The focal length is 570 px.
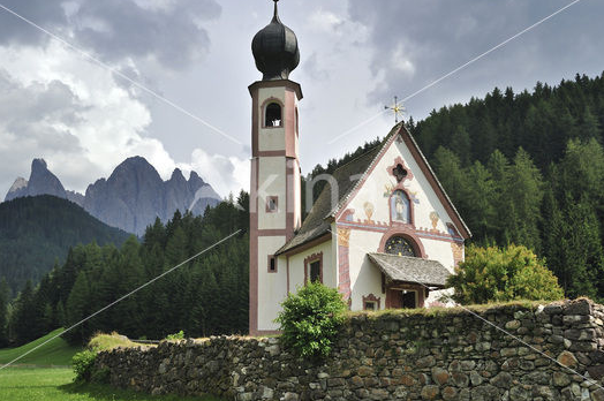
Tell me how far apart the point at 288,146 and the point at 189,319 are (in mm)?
46336

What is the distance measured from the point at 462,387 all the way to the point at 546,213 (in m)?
67.2

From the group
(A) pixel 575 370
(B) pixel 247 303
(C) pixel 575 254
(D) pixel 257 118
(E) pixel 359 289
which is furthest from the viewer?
(B) pixel 247 303

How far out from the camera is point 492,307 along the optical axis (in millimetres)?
12189

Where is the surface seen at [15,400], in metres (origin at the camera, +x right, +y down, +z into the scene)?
(-8.46, 5.90, 16.73)

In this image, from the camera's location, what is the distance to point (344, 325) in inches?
559

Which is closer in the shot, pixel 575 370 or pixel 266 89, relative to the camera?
pixel 575 370

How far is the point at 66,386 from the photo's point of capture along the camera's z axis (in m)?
21.6

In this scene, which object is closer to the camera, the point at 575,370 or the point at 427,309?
the point at 575,370

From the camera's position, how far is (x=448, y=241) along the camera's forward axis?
28.3 m

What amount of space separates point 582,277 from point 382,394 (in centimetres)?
4587

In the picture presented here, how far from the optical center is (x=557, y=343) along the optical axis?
1125 cm

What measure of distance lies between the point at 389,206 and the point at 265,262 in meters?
7.80

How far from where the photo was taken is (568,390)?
11.0 m

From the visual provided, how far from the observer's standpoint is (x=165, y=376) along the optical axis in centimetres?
1712

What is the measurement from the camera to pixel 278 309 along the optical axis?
98.6 feet

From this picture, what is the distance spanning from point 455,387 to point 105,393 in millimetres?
11645

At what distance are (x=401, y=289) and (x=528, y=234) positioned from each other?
149ft

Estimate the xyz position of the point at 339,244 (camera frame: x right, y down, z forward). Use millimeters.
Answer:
(1638, 1944, 25150)

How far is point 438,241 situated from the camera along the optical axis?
91.9ft

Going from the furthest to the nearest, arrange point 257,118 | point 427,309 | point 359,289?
point 257,118 > point 359,289 > point 427,309

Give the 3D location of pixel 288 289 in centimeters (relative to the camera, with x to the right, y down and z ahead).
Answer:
(-70, 468, 3001)

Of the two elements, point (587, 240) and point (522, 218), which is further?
point (522, 218)
